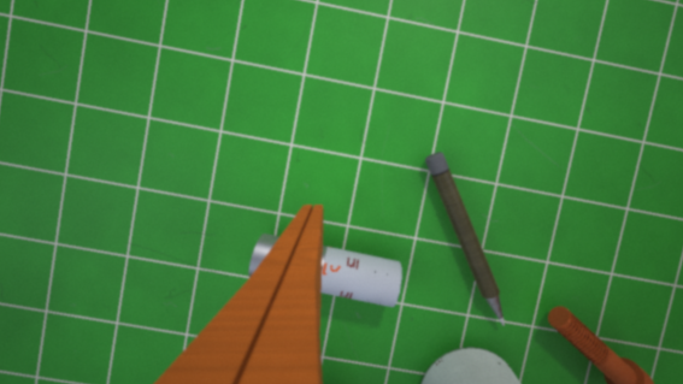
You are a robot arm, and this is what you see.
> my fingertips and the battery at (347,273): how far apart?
I'd put it at 41 millimeters.
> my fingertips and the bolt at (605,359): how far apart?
I'd put it at 164 millimeters.
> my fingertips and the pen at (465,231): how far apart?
I'd put it at 79 millimeters.
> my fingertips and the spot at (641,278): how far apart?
I'd put it at 182 millimeters.
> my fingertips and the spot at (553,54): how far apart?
I'd put it at 143 millimeters.
